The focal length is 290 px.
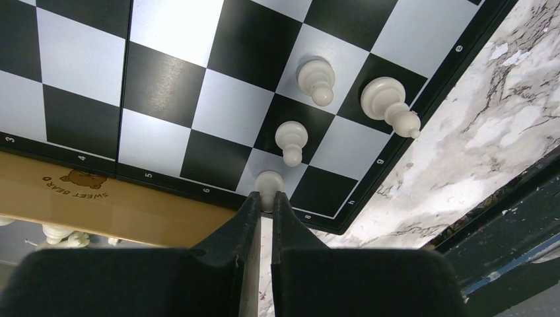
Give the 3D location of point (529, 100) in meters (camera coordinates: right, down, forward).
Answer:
(0.137, -0.034, 0.156)

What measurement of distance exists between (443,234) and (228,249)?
20.7cm

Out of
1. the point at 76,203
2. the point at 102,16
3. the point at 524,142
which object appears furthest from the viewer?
the point at 524,142

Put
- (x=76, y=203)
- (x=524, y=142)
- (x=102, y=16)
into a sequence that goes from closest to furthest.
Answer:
(x=102, y=16) < (x=76, y=203) < (x=524, y=142)

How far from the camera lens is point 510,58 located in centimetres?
14.3

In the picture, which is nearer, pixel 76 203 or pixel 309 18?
pixel 309 18

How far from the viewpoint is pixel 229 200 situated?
166 mm

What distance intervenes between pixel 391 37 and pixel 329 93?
0.040 meters

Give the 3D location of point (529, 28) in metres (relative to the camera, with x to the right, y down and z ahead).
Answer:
(0.117, -0.063, 0.135)

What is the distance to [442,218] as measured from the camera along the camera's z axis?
208mm

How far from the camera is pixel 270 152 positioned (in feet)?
0.486

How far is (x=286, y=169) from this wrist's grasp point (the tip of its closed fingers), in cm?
1.8

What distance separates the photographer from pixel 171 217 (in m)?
0.150

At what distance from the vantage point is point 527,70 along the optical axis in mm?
147

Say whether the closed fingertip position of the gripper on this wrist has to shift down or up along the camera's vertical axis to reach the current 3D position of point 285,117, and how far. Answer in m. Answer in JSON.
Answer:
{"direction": "up", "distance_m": 0.040}

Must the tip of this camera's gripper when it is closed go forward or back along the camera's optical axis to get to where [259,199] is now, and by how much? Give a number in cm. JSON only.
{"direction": "back", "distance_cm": 2.0}

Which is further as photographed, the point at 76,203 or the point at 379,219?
the point at 379,219

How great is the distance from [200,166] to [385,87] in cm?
9.9

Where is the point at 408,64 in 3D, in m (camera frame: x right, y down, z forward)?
(0.055, -0.043, 0.125)

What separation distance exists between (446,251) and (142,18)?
260 millimetres

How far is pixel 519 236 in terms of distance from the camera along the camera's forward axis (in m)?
0.225

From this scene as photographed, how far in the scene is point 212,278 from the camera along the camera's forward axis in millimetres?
46

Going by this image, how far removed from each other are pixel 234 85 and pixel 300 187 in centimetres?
6.7

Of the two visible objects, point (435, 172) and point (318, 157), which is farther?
point (435, 172)

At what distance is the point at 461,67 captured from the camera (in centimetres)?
12.7

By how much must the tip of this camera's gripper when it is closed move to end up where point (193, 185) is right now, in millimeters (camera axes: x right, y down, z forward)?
(-42, -6, 9)

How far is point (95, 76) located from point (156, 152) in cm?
4.3
